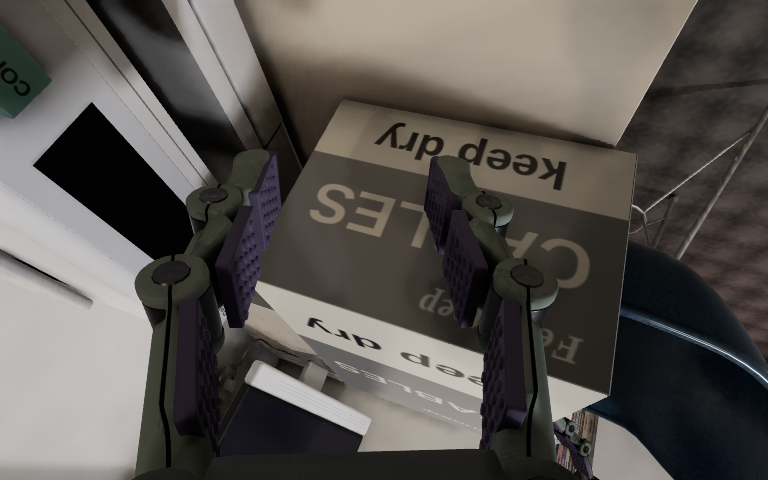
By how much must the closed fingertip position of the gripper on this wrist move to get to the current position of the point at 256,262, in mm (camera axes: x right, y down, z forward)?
(-26, 18, -19)

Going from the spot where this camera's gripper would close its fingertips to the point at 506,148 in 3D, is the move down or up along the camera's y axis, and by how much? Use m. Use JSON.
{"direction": "up", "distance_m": 0.036}

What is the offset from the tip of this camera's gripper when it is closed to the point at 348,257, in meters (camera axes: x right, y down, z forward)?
(-0.006, 0.019, 0.055)

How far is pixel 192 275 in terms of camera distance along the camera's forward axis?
0.092 meters

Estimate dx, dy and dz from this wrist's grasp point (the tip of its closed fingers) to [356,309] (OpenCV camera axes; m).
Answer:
(-0.002, 0.041, 0.042)

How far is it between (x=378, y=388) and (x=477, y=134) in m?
0.235

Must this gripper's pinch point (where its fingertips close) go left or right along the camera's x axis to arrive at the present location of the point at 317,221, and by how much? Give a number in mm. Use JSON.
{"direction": "left", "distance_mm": 23}

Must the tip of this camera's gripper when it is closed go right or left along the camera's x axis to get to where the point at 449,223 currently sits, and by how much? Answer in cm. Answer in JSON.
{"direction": "right", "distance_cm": 3.0}

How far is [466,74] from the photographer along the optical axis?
20.2 cm

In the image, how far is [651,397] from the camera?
35.46 inches

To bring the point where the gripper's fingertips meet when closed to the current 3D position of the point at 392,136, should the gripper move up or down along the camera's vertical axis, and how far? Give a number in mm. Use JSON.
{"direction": "up", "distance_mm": 45}

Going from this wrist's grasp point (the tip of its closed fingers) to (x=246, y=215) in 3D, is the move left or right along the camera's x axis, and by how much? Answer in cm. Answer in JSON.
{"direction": "left", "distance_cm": 2.7}

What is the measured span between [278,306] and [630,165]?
0.620 ft

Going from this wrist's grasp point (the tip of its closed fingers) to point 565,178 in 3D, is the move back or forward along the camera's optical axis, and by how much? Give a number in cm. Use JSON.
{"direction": "forward", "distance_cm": 6.3}

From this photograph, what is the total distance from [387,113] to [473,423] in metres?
0.250

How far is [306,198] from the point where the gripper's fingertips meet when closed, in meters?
0.080

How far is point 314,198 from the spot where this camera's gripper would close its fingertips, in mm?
78

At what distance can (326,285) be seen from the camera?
0.188 metres

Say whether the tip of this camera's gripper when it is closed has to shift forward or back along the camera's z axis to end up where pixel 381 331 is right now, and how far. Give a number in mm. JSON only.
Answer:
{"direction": "forward", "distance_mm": 51}

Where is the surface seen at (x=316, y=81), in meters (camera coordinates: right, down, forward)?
(-0.039, -0.091, 0.242)
